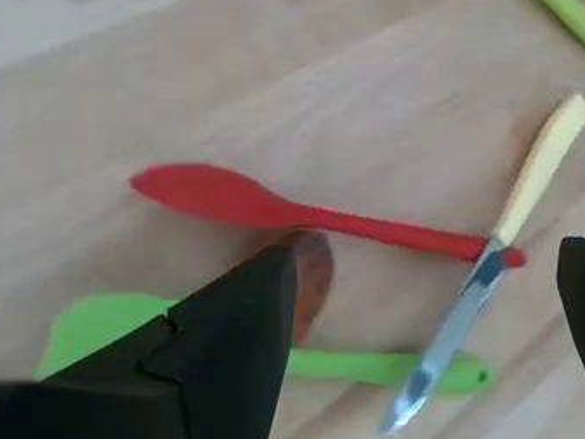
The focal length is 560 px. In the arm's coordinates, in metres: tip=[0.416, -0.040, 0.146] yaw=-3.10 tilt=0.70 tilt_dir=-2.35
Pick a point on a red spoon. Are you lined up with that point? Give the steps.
Red spoon: at (280, 209)
Where the gripper would land if it went straight down: (211, 239)
Error right in the image ≈ 0.026 m
Error up in the image ≈ 0.013 m
Image right, in the arm's axes = (cos(yaw), sin(yaw)) = (cos(-3.10), sin(-3.10)) = (-0.999, -0.042)
Image up, in the arm's axes = (-sin(yaw), cos(yaw)) = (0.042, -0.999)
Move = error right * image right + error up * image up = 0.026 * (-0.999, -0.042) + 0.013 * (0.042, -0.999) = (-0.025, -0.014) m
New position = tip + move = (0.416, -0.040) + (-0.025, -0.014) = (0.391, -0.054) m
Length of the move = sqrt((-0.025)^2 + (-0.014)^2) = 0.029 m
Lined up (within 0.02 m)? 0.029 >= 0.02, so no
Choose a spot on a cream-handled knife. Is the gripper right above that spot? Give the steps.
Cream-handled knife: at (507, 233)
Where the gripper would land if it went straight down: (211, 239)
Error right in the image ≈ 0.142 m
Error up in the image ≈ 0.000 m
Image right, in the arm's axes = (cos(yaw), sin(yaw)) = (cos(-3.10), sin(-3.10)) = (-0.999, -0.042)
Image up, in the arm's axes = (-sin(yaw), cos(yaw)) = (0.042, -0.999)
Move = error right * image right + error up * image up = 0.142 * (-0.999, -0.042) + 0.000 * (0.042, -0.999) = (-0.142, -0.006) m
New position = tip + move = (0.416, -0.040) + (-0.142, -0.006) = (0.274, -0.046) m
Length of the move = sqrt((-0.142)^2 + (-0.006)^2) = 0.142 m
Lined up (within 0.02 m)? 0.142 >= 0.02, so no
